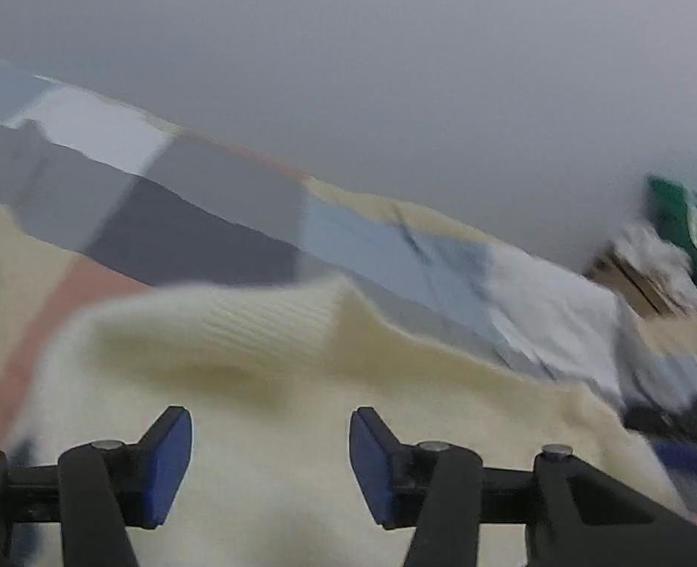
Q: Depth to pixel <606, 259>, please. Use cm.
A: About 129cm
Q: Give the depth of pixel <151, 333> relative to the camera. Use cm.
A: About 24cm
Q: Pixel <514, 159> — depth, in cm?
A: About 118cm
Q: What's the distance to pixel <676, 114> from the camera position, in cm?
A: About 113cm
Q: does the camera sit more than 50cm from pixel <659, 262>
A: Yes
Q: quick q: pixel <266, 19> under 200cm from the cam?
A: Yes
